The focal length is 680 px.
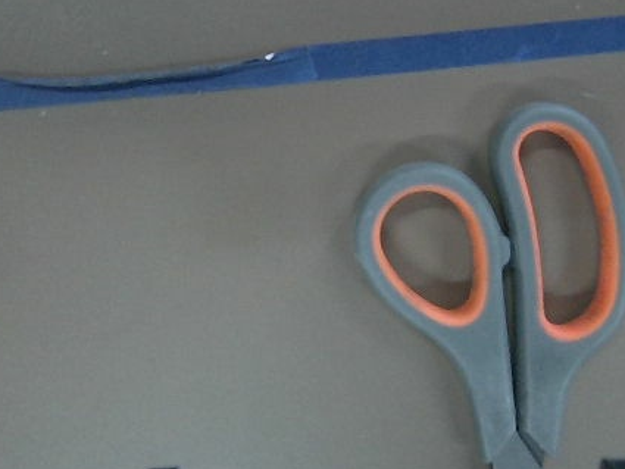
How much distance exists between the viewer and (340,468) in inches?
8.30

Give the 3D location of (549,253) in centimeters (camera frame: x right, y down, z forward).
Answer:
(7.1, 0.6, 20.2)

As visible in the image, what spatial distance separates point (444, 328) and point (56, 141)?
120mm

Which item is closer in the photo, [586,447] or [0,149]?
[0,149]

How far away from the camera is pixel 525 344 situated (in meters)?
0.196

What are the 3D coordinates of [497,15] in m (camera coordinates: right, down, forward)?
(0.052, -0.061, 0.188)

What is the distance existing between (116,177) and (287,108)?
51 millimetres

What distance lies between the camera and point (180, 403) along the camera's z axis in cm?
20.5

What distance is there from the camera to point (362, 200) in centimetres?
19.5

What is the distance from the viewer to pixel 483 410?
19.9cm

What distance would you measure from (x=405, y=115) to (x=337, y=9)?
0.034 m

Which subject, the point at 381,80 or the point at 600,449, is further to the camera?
the point at 600,449

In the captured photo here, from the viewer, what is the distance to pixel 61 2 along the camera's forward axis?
0.602 feet

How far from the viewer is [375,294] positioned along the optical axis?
202 mm

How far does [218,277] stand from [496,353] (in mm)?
83

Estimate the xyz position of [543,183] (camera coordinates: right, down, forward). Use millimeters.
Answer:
(67, -15, 197)

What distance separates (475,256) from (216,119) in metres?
0.083

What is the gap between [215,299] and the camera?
200 millimetres

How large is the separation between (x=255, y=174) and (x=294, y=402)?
70 mm

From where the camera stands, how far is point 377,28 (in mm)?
188
